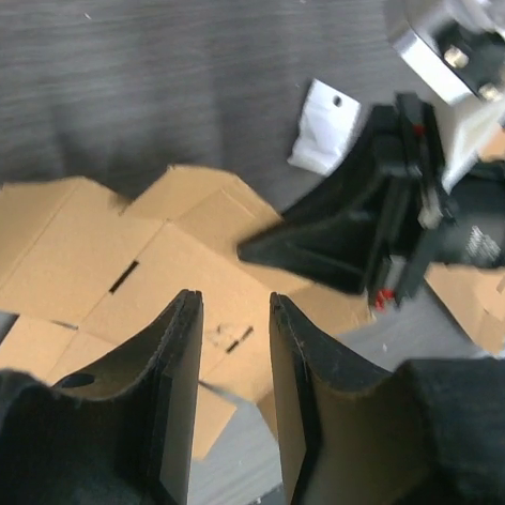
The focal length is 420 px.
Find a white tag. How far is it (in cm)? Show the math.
Location: (330, 111)
Edges: (312, 171), (336, 90)
Span in pixels = √((336 − 312)² + (171 − 90)²) = 84 px
Real span ≈ 6.7 cm
Depth = focal length × real span / span in pixels = 420 × 6.7 / 84 = 33.5 cm
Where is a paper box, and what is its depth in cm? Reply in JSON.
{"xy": [73, 258], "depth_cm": 24.5}
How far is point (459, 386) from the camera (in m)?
0.03
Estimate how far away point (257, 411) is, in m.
0.39
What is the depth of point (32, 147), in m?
0.24
